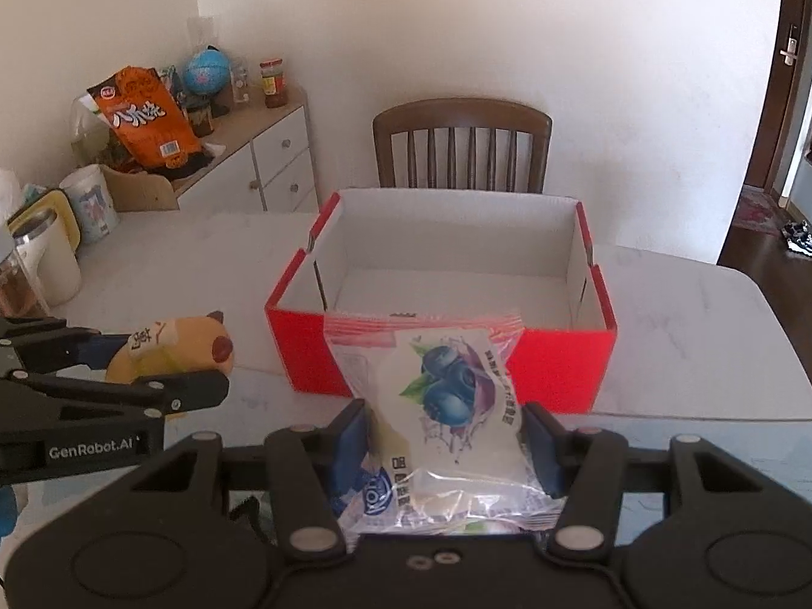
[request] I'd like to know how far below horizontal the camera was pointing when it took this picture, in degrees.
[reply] 42°
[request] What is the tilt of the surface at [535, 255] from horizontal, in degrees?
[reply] 89°
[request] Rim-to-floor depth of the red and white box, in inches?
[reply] 4.1 inches
